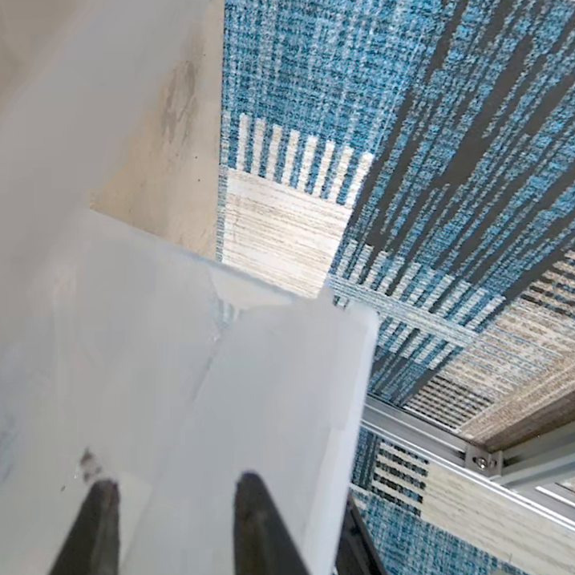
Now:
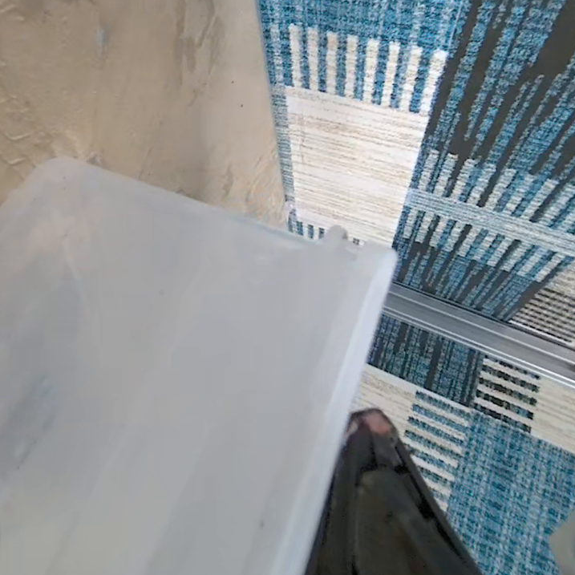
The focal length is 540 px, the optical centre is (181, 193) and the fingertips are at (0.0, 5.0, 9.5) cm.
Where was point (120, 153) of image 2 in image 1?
[110, 208]
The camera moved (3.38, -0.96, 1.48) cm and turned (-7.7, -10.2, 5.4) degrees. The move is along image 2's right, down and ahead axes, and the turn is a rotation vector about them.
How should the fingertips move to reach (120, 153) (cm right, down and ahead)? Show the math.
Match in image 1: (110, 208)
Lens distortion: small
Corrected for the turn = (110, 208) rotated by (7.7, 10.2, -5.4) degrees = (205, 137)
Disparity in x = 205 - 120 = 85 px
Pixels from centre = 205 - 181 = 24 px
Depth = (focal length * move right - pixels from centre * move ahead) / disparity = (540 * 3.38 - 24 * 1.48) / 85 = (1825.2 - 35.52) / 85 = 1789.68 / 85 = 21.1 cm
Right of the camera = (x - centre x) * depth / focal length = (120 - 181) * 21.1 / 540 = -2.4 cm
Down from the camera = (y - centre y) * depth / focal length = (153 - 193) * 21.1 / 540 = -1.6 cm
Offset = (right, down, depth) - fingertips = (-2.4, -1.6, 21.1) - (0.0, 5.0, 9.5) = (-2.4, -6.6, 11.6) cm
Would the fingertips close on that exact spot? no
